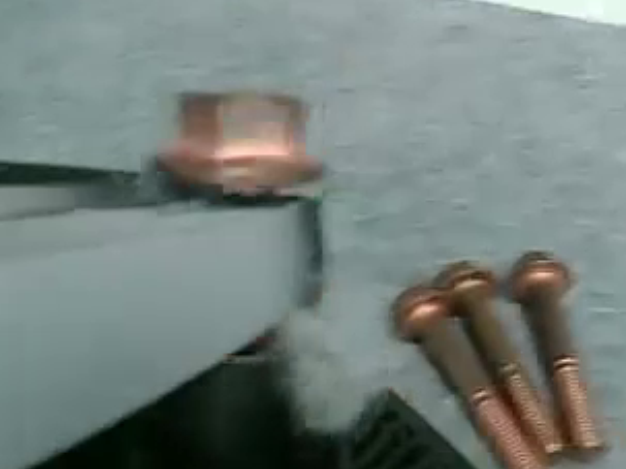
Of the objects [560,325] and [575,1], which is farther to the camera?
[575,1]

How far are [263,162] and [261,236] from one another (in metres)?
0.011

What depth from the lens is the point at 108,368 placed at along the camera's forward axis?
8.5 centimetres

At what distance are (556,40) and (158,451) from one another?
0.412 meters

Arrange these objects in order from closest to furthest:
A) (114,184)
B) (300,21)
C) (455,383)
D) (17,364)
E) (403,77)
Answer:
(17,364), (114,184), (455,383), (403,77), (300,21)

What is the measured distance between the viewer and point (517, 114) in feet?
1.367

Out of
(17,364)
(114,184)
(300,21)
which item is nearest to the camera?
(17,364)

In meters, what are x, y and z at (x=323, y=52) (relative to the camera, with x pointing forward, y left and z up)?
(0.488, -0.006, 0.096)

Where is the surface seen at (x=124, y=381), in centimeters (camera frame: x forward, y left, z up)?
(8.7, 1.8, -1.4)

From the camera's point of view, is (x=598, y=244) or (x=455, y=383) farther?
(x=598, y=244)

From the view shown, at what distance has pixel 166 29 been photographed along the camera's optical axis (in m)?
0.529

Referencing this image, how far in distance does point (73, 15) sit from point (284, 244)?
491mm

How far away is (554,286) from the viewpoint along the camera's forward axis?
11.86 inches

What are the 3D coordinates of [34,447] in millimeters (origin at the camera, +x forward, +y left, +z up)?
(79, 24, -18)

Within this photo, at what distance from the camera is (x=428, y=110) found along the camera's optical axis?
1.398 ft

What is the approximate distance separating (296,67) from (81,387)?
0.405 metres

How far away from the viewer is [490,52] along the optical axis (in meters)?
0.470

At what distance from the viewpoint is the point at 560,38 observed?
0.479 metres

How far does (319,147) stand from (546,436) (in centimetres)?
18.3

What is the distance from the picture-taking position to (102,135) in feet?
1.410

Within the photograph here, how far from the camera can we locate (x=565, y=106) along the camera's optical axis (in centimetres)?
41.9

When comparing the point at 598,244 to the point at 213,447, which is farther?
the point at 598,244

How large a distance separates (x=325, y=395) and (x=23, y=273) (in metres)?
0.047
